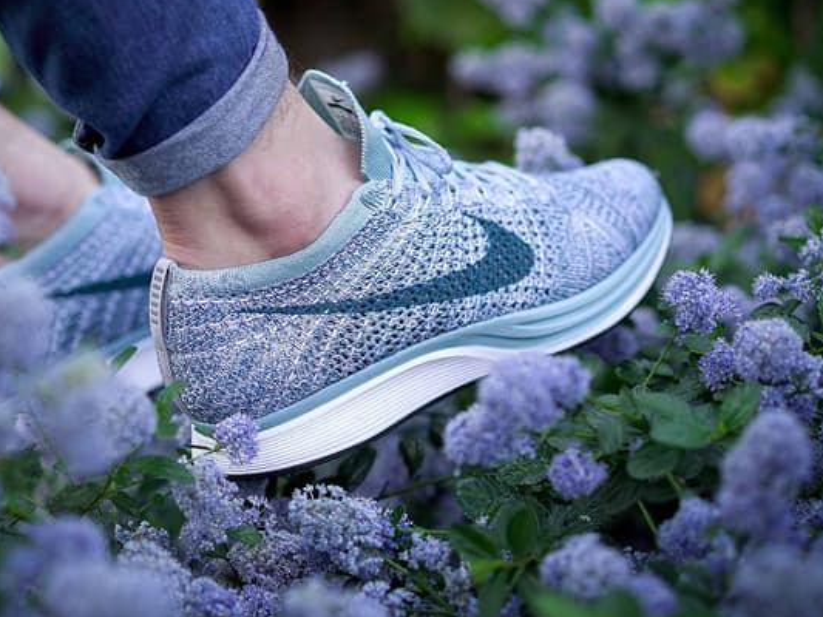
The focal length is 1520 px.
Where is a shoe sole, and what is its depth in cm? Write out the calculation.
Pixel: (437, 369)
Edges: (220, 466), (660, 267)
Span in pixels = sqrt((660 - 220)**2 + (466 - 267)**2) = 483 px
Physical span ~ 25.3 cm
Distance = focal length * physical span / span in pixels = 1520 * 25.3 / 483 = 79.6 cm
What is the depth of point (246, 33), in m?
0.720
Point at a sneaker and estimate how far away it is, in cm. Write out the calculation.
Pixel: (402, 290)
Edges: (165, 378), (661, 193)
Span in pixels = sqrt((661 - 165)**2 + (378 - 193)**2) = 529 px
Physical span ~ 27.5 cm
Distance = focal length * physical span / span in pixels = 1520 * 27.5 / 529 = 79.0 cm
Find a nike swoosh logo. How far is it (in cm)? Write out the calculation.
Pixel: (437, 289)
Edges: (243, 310), (533, 255)
Span in pixels = sqrt((533 - 243)**2 + (310 - 255)**2) = 295 px
Physical span ~ 15.6 cm
Distance = focal length * physical span / span in pixels = 1520 * 15.6 / 295 = 80.4 cm
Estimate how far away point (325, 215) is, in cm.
76.5
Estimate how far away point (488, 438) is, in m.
0.653
